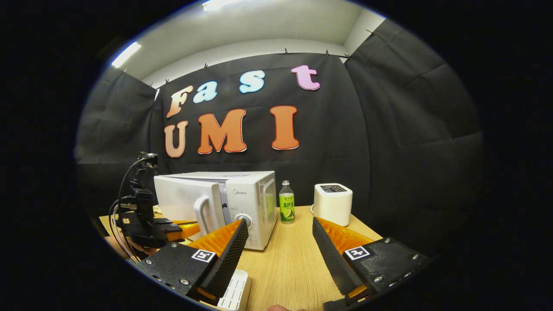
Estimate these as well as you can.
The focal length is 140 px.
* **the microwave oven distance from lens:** 0.301 metres.
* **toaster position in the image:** x=332, y=203
